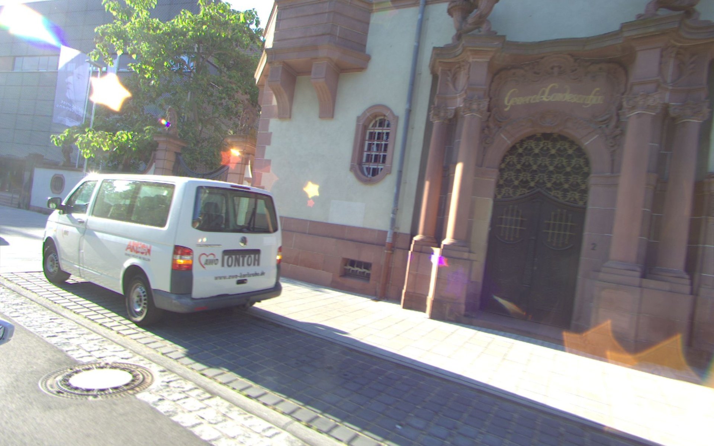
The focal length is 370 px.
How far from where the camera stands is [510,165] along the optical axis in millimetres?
7669

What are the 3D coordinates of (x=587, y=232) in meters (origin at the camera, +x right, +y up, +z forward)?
(4.19, 0.01, 6.71)

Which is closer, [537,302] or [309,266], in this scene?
[537,302]

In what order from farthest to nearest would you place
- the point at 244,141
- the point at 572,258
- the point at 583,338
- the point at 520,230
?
the point at 244,141
the point at 520,230
the point at 572,258
the point at 583,338

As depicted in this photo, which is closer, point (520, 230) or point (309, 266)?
point (520, 230)

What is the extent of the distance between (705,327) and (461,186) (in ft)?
14.4

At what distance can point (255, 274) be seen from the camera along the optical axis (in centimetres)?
523

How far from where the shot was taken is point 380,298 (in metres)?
8.08

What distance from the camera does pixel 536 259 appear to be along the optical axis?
739cm

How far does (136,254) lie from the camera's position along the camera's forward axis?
477 cm

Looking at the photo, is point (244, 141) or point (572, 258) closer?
point (572, 258)

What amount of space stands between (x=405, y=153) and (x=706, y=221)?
212 inches

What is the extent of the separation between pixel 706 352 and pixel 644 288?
1.37 meters

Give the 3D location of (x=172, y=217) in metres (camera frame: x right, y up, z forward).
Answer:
(-2.29, 0.18, 4.51)

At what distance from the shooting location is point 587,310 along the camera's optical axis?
6545 millimetres

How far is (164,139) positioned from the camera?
14.4 meters

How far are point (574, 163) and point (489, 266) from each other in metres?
2.52

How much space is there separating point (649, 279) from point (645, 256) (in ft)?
1.52

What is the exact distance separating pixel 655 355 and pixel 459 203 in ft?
12.6

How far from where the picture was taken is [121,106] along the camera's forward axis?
19.1 m

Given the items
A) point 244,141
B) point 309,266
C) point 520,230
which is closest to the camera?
point 520,230

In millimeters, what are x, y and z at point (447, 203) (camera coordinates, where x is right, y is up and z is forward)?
(1839, 577, 7585)

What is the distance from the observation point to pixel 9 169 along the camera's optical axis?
100.0 feet
